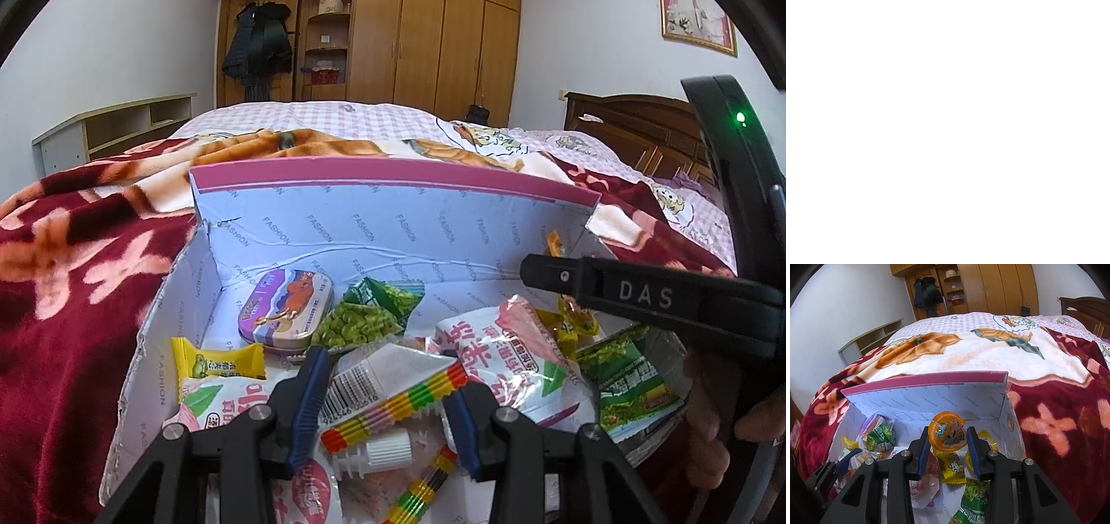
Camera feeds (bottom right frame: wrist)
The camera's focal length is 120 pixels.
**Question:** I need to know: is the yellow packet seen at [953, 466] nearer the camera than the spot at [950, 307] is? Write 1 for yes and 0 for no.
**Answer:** 1

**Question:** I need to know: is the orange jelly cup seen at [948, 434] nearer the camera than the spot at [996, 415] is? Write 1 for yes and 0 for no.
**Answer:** 1

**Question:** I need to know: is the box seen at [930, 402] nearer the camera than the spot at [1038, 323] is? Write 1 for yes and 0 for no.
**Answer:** 1

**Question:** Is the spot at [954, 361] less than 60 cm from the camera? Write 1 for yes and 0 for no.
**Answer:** 1

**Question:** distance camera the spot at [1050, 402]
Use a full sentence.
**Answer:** In camera coordinates, the spot at [1050, 402] has a depth of 0.160 m.

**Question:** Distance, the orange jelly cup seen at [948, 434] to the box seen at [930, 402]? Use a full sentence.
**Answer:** A string stretched from the orange jelly cup seen at [948, 434] to the box seen at [930, 402] would measure 0.062 m.

